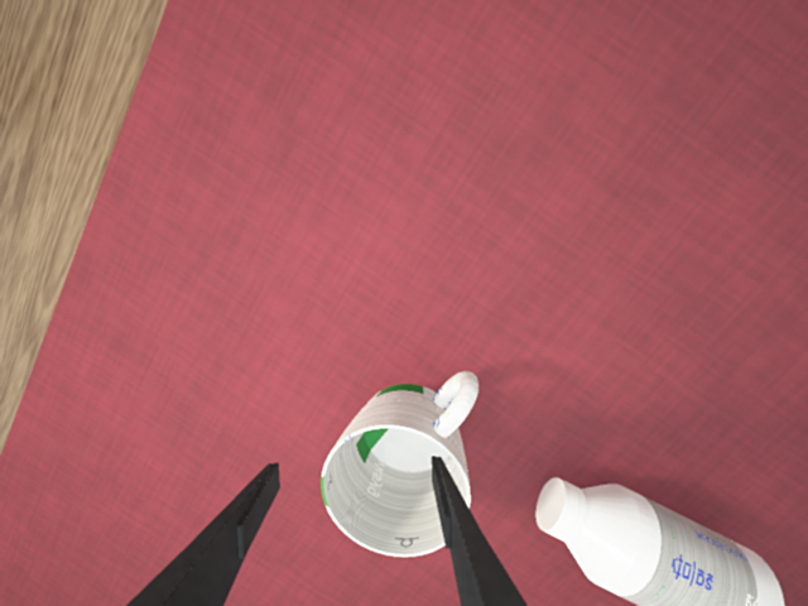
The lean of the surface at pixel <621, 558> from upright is 56°.
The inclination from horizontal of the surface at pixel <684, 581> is 22°.
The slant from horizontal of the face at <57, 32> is 0°.
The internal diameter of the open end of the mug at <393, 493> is 0.074 m.
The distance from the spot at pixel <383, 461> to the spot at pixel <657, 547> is 0.158 m.
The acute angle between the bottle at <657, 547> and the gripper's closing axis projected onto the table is 26°.
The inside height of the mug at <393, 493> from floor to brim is 0.059 m.
